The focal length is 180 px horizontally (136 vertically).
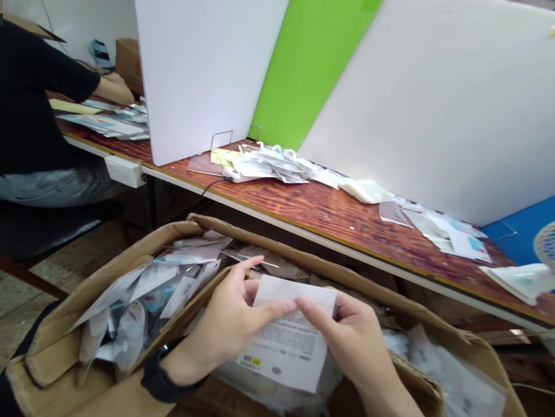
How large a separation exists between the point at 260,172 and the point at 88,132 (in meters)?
0.51

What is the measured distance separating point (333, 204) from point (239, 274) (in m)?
0.46

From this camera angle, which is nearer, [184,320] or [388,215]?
[184,320]

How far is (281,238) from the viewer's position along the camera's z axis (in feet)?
4.41

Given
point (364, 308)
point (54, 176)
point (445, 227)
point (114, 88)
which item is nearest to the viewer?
point (364, 308)

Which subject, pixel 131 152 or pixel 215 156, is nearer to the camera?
pixel 131 152

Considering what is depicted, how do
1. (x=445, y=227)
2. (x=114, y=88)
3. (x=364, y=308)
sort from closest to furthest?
(x=364, y=308) → (x=114, y=88) → (x=445, y=227)

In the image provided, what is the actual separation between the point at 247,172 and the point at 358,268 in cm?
134.2

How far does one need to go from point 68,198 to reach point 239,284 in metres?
0.69

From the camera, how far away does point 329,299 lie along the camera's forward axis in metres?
0.21

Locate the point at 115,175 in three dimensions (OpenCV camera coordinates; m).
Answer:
(-0.436, -0.116, 0.429)

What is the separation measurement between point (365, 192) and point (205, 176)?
541 mm

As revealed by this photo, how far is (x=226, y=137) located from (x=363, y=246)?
661 mm

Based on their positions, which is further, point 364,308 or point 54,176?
point 54,176

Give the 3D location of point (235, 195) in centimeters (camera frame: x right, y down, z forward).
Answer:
(-10.9, -4.2, 44.7)

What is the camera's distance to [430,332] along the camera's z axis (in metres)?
0.41

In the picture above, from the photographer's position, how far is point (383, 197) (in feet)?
2.34

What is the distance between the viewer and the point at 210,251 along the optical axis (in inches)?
15.04

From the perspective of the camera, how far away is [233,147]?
2.478ft

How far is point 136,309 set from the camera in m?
0.30

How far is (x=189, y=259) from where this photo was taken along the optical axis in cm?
35.5

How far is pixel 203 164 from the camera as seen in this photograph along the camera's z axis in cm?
53.6

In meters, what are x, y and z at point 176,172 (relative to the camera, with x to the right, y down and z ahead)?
(-0.270, -0.126, 0.447)
